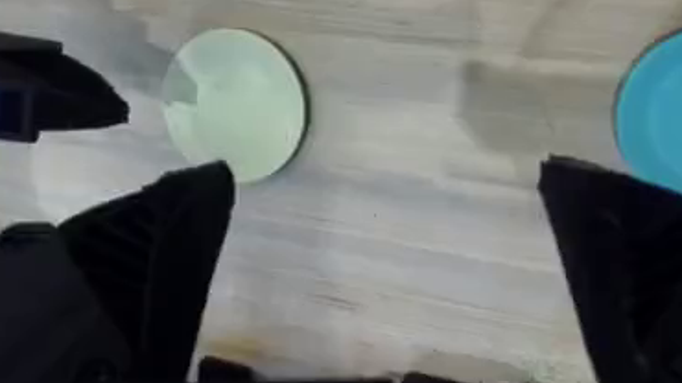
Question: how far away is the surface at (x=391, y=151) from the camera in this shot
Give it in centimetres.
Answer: 47.6 cm

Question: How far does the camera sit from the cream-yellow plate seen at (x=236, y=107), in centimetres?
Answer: 50.7 cm

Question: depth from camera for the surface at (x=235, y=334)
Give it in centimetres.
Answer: 56.0 cm

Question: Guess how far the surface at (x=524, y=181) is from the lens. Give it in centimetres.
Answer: 45.1 cm

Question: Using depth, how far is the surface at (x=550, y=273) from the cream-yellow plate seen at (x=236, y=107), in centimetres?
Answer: 25.5 cm

